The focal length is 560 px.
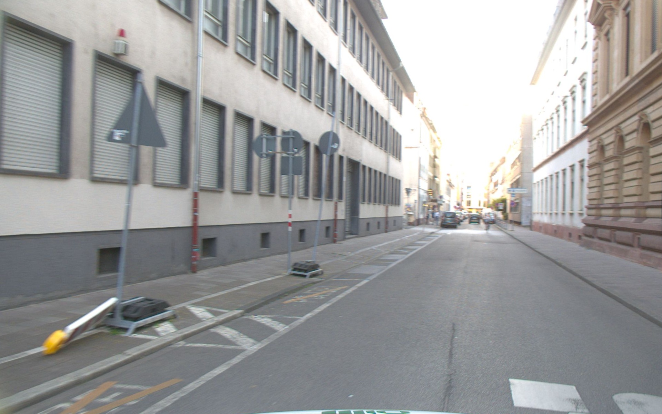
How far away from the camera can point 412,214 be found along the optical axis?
59.5 meters

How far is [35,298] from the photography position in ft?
26.1

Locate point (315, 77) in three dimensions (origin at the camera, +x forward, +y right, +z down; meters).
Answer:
(21.37, -0.81, -4.63)

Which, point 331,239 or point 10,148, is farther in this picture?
point 331,239

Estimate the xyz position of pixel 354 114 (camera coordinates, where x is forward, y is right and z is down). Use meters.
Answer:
(28.44, 0.94, -4.36)

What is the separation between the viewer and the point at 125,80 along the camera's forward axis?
1016 cm

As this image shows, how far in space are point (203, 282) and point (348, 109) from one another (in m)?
17.4

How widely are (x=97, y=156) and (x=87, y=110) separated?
0.83 m

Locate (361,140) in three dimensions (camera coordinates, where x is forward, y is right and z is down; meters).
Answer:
(30.12, 1.36, -3.22)

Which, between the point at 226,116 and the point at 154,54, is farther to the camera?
the point at 226,116

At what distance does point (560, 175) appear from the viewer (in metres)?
37.5

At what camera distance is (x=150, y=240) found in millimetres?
10774

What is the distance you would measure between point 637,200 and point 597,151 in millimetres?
7119

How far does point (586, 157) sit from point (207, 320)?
26119mm

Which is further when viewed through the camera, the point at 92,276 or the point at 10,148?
the point at 92,276

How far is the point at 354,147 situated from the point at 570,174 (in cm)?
1413

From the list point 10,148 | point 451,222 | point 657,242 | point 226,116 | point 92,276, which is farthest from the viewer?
point 451,222

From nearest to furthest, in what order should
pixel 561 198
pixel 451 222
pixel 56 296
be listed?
pixel 56 296, pixel 561 198, pixel 451 222

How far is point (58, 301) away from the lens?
842 centimetres

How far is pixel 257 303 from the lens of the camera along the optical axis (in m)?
9.18

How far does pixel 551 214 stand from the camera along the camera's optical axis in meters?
42.0

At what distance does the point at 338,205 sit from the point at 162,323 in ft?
60.4

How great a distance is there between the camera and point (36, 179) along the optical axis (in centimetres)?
794
